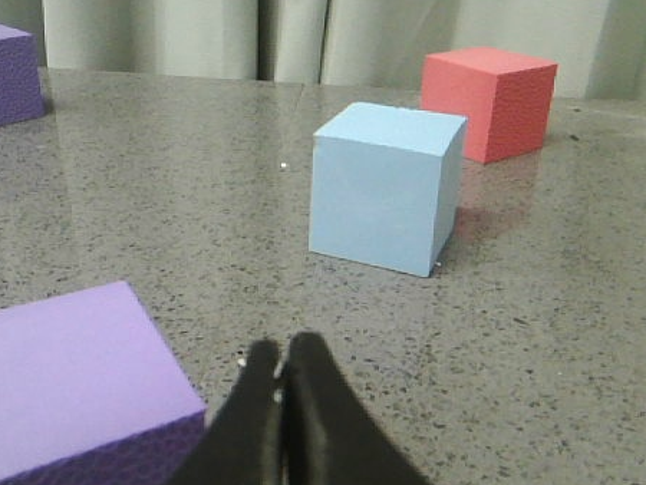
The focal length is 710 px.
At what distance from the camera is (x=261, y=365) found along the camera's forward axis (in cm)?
10.3

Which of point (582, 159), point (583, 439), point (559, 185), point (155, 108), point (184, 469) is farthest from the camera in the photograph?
point (155, 108)

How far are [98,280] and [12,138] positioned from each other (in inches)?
8.12

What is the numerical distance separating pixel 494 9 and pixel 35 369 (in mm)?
553

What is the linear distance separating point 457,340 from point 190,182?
0.196 m

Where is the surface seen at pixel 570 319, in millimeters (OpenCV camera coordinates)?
(103, 32, 305)

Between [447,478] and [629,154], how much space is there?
13.70 inches

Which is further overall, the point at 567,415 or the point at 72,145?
the point at 72,145

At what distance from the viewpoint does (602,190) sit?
17.09 inches

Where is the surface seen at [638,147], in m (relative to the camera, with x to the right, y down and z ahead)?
(0.220, -0.067, 0.508)

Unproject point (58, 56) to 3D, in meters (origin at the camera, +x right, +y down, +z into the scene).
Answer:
(-0.245, -0.172, 0.636)

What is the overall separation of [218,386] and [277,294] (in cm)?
6.5

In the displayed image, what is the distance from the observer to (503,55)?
48.6 centimetres

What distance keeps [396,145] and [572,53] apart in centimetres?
35.9

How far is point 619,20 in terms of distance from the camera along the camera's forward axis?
0.586 metres

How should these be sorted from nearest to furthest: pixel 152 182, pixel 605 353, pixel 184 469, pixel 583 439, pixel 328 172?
pixel 184 469 → pixel 583 439 → pixel 605 353 → pixel 328 172 → pixel 152 182

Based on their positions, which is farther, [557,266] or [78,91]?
[78,91]

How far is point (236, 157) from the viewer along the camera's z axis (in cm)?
45.4

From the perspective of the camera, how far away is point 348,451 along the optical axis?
8.2cm

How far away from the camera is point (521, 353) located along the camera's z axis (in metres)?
0.281

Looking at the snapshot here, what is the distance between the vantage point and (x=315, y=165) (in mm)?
328

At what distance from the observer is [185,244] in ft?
1.133

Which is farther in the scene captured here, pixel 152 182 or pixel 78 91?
pixel 78 91
